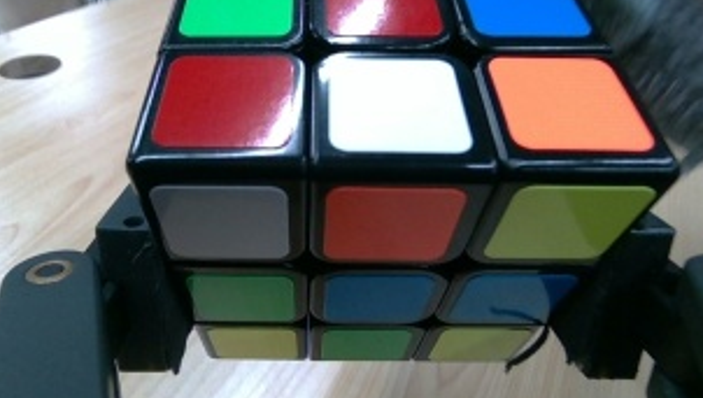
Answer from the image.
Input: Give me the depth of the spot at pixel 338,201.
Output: About 0.064 m.
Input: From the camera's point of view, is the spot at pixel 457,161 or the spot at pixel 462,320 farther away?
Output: The spot at pixel 462,320.
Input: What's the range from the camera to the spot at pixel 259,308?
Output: About 0.086 m.
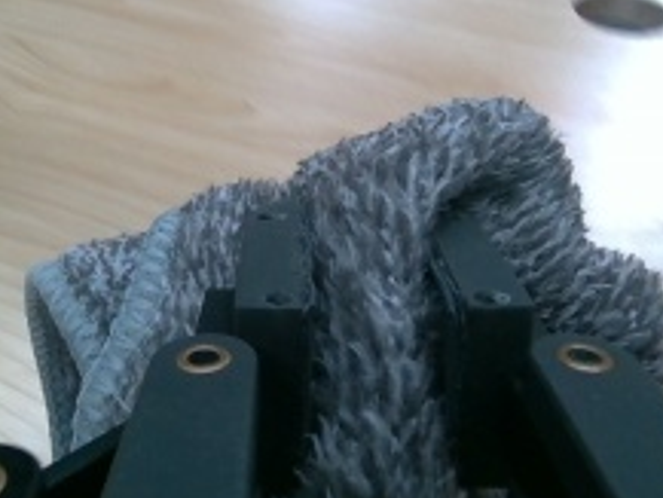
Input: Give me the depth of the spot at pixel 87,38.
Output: About 0.318 m.
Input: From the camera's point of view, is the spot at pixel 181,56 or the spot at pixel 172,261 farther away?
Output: The spot at pixel 181,56.
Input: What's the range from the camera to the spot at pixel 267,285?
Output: About 0.079 m.
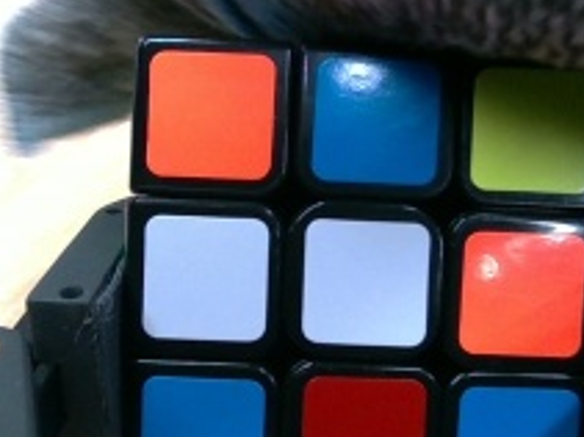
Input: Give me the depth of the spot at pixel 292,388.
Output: About 0.080 m.
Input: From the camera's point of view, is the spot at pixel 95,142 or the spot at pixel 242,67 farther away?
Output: The spot at pixel 95,142.
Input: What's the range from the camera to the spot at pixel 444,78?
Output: About 0.077 m.
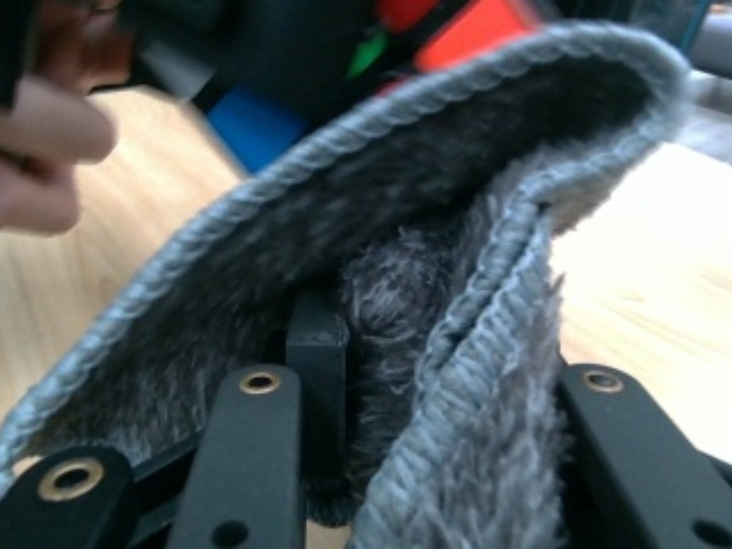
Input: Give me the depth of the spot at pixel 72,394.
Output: About 0.077 m.
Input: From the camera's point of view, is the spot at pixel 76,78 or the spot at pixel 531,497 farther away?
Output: The spot at pixel 76,78.
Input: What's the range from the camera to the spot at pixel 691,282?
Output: About 0.278 m.
